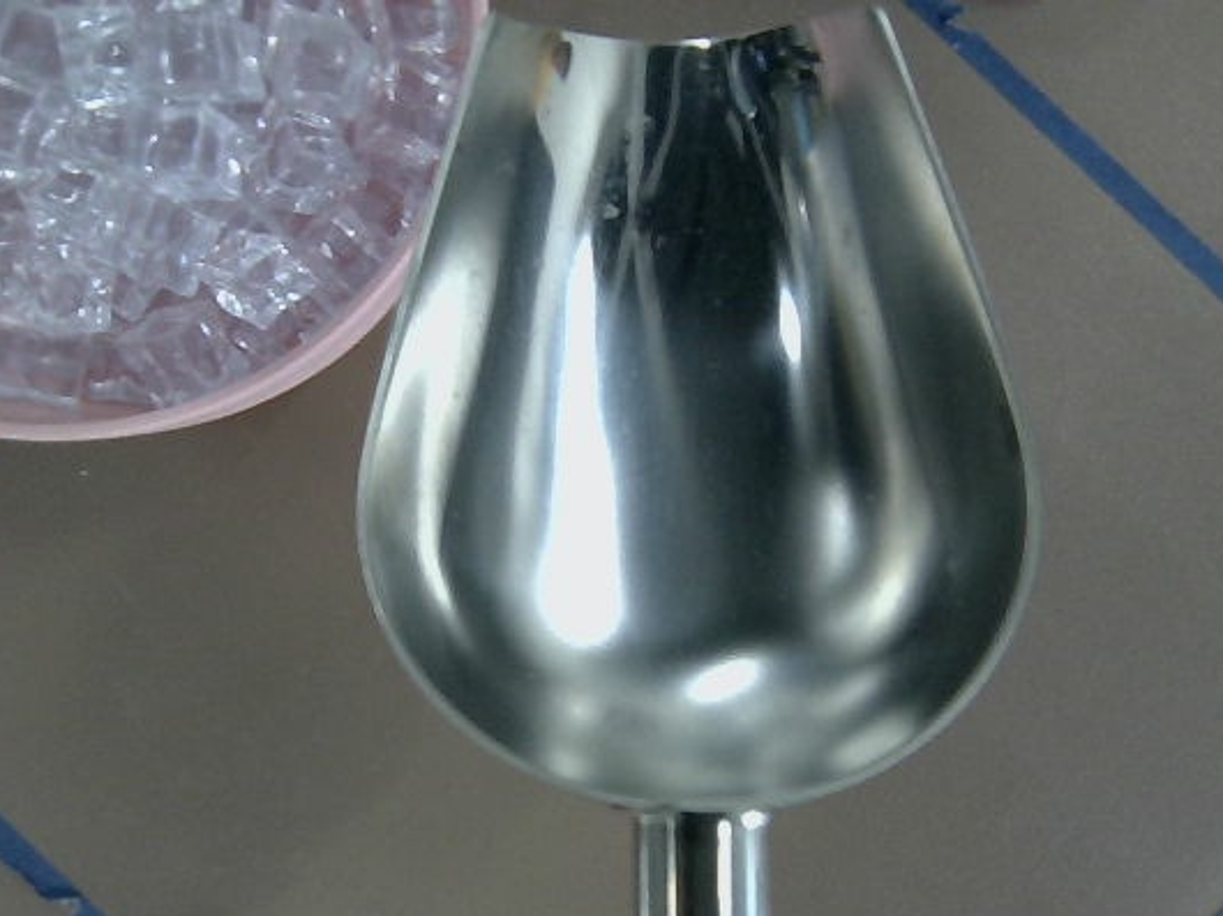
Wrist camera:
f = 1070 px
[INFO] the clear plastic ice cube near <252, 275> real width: 2.5 cm.
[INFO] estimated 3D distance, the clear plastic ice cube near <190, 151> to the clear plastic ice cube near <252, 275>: 3.6 cm.
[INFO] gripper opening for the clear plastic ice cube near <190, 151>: 2.6 cm.
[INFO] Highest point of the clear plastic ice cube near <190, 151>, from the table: 6.0 cm.
